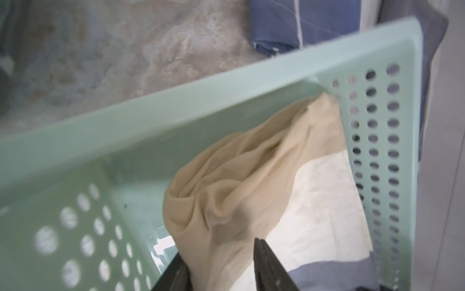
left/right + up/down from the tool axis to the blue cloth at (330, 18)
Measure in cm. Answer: Shift it 10.5 cm to the right and 12.4 cm up.
